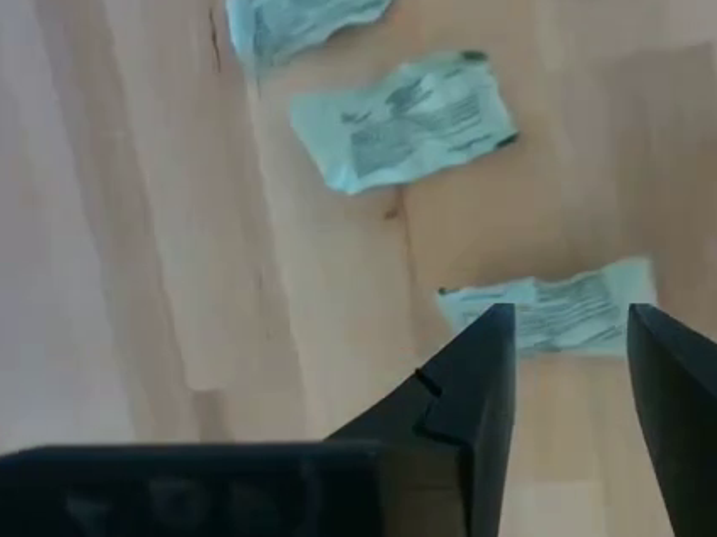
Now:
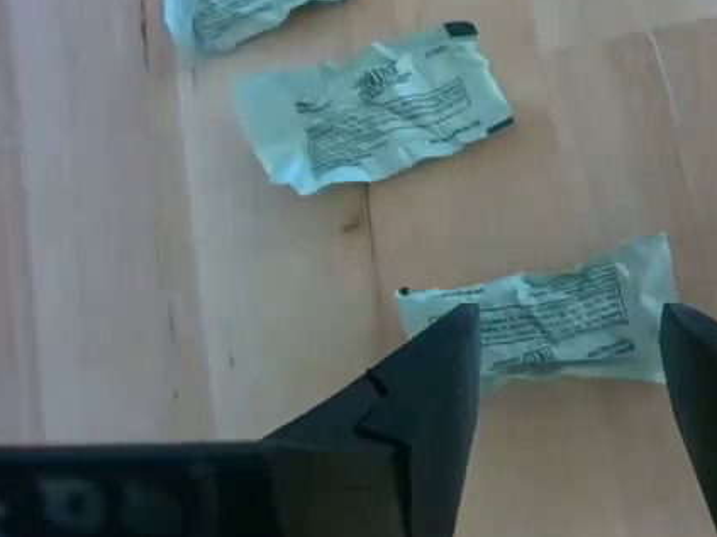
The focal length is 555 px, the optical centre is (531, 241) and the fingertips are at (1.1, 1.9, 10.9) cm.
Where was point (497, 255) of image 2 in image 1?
[503, 249]
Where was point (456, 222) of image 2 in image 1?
[472, 218]
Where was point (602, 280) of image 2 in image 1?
[594, 287]
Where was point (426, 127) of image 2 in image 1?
[445, 138]
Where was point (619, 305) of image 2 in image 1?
[607, 304]
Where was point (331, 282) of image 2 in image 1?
[376, 265]
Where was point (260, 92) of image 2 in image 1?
[311, 106]
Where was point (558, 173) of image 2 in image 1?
[553, 181]
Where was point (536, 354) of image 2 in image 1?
[543, 344]
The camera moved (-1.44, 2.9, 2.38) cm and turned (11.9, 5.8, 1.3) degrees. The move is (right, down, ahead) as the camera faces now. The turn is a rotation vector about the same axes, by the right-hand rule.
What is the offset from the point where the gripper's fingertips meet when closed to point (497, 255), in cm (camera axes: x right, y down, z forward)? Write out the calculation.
Match in image 1: (503, 249)
Lens distortion: small
With the camera's turn undone = (503, 249) rotated by (-11.9, -5.8, -1.3) degrees = (446, 368)
Parallax in y = 368 - 255 = 113 px
Pixels from centre = 368 - 241 = 127 px
Depth = (focal length × move down - pixels from centre × move ahead) / parallax = (555 × 2.9 - 127 × 2.38) / 113 = (1609.5 - 302.26) / 113 = 1307.24 / 113 = 11.6 cm
Right of the camera = (x - centre x) × depth / focal length = (497 - 531) × 11.6 / 555 = -0.7 cm
Down from the camera = (y - centre y) × depth / focal length = (255 - 241) × 11.6 / 555 = 0.3 cm
Offset = (right, down, depth) - fingertips = (-0.7, 0.3, 11.6) - (1.1, 1.9, 10.9) = (-1.8, -1.6, 0.7) cm
Is that point where the fingertips would close? maybe
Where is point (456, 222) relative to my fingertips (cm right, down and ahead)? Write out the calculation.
Match in image 1: (472, 218)
Lens distortion: small
With the camera's turn undone = (472, 218) rotated by (-11.9, -5.8, -1.3) degrees = (414, 337)
Parallax in y = 337 - 222 = 115 px
Pixels from centre = 337 - 241 = 96 px
Depth = (focal length × move down - pixels from centre × move ahead) / parallax = (555 × 2.9 - 96 × 2.38) / 115 = (1609.5 - 228.48) / 115 = 1381.02 / 115 = 12.0 cm
Right of the camera = (x - centre x) × depth / focal length = (456 - 531) × 12.0 / 555 = -1.6 cm
Down from the camera = (y - centre y) × depth / focal length = (222 - 241) × 12.0 / 555 = -0.4 cm
Offset = (right, down, depth) - fingertips = (-1.6, -0.4, 12.0) - (1.1, 1.9, 10.9) = (-2.7, -2.3, 1.1) cm
Is that point where the fingertips would close? no
